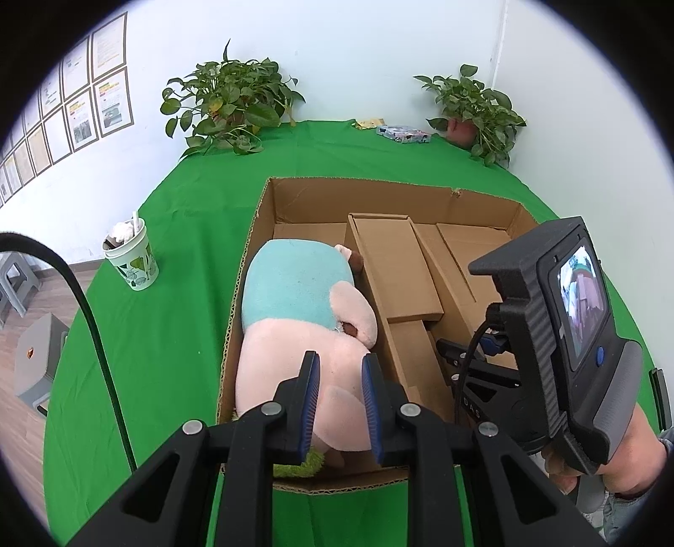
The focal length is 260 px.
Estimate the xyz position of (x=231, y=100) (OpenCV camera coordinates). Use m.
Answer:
(-0.314, -0.565, 0.556)

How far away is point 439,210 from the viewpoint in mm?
377

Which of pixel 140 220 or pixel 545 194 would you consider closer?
pixel 140 220

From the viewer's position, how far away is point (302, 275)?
6.89 inches

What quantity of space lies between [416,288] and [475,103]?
894 millimetres

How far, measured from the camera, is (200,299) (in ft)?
0.893

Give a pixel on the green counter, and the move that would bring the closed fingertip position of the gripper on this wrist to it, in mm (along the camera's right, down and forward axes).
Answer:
(169, 295), offset (-211, -32, 143)

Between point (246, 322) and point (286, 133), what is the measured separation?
31.02 inches

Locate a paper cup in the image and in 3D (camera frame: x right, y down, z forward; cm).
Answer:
[133, 261], at (-25.2, -3.9, 24.3)

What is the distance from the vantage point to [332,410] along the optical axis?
127 mm

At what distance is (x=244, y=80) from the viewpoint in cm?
55.5

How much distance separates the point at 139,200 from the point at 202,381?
1269mm

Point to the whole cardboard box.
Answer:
(270, 211)

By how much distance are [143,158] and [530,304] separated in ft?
4.437

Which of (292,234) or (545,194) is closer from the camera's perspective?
(292,234)

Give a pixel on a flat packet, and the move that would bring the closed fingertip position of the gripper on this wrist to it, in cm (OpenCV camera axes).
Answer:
(402, 134), offset (21.6, -56.7, 60.2)

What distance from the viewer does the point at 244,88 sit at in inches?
21.75

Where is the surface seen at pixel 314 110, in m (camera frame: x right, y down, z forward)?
(-0.094, -0.717, 0.830)

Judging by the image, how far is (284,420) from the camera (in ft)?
0.243

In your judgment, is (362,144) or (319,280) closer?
(319,280)

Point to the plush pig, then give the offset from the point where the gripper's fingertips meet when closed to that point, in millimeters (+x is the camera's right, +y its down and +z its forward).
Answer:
(303,320), offset (-21, -18, 27)

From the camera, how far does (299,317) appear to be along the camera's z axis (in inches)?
6.23
